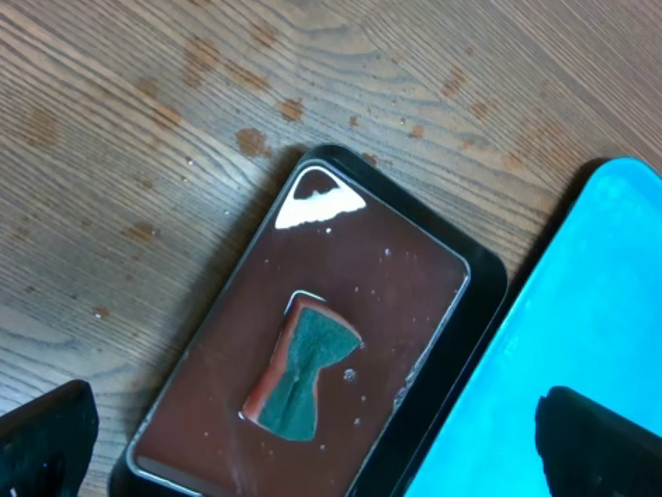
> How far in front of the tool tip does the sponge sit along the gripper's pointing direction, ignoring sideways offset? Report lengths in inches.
7.6 inches
